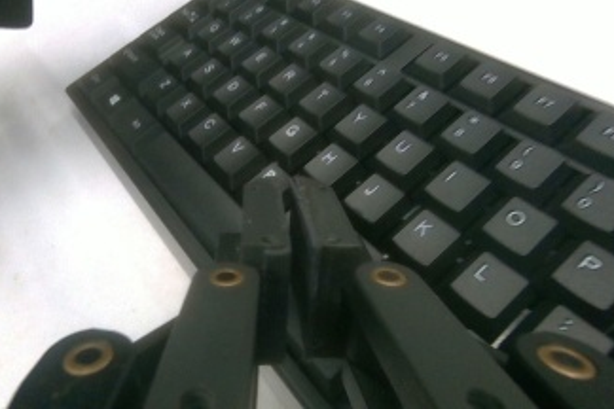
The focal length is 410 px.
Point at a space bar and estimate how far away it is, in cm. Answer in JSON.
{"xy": [205, 205], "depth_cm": 14.3}
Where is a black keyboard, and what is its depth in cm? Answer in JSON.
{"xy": [484, 167], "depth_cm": 12.5}
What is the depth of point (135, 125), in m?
0.176
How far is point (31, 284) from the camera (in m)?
0.164
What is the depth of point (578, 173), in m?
0.114
